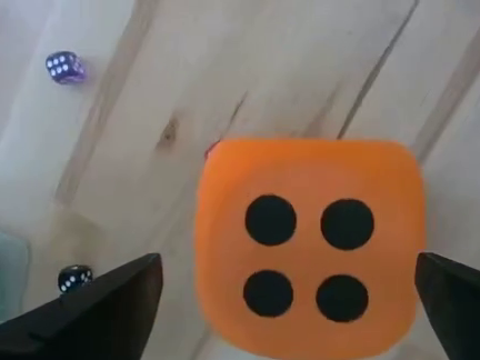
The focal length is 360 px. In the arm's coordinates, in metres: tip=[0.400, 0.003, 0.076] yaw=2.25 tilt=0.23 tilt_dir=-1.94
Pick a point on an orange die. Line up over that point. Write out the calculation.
Orange die: at (311, 235)
Spot straight below the gripper: (293, 256)
Error right in the image: about 0.006 m
Error up in the image: about 0.006 m
Image right, in the arm's axes = (cos(yaw), sin(yaw)) = (cos(2.25), sin(2.25)) = (-0.628, 0.778)
Image up, in the arm's axes = (-sin(yaw), cos(yaw)) = (-0.778, -0.628)
Move = error right * image right + error up * image up = 0.006 * (-0.628, 0.778) + 0.006 * (-0.778, -0.628) = (-0.008, 0.001) m
Target = tip + move = (0.400, 0.003) + (-0.008, 0.001) = (0.392, 0.004) m
Length of the move = sqrt((-0.008)^2 + 0.001^2) = 0.008 m
Lined up already (within 0.02 m)? 0.008 < 0.02, so yes
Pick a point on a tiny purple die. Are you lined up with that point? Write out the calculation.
Tiny purple die: at (63, 66)
Spot straight below the gripper: (293, 256)
Error right in the image: about -0.122 m
Error up in the image: about 0.079 m
Image right, in the arm's axes = (cos(yaw), sin(yaw)) = (cos(2.25), sin(2.25)) = (-0.628, 0.778)
Image up, in the arm's axes = (-sin(yaw), cos(yaw)) = (-0.778, -0.628)
Move = error right * image right + error up * image up = -0.122 * (-0.628, 0.778) + 0.079 * (-0.778, -0.628) = (0.015, -0.145) m
Target = tip + move = (0.400, 0.003) + (0.015, -0.145) = (0.415, -0.142) m
Length of the move = sqrt(0.015^2 + (-0.145)^2) = 0.146 m
Lined up (within 0.02 m)? 0.146 >= 0.02, so no
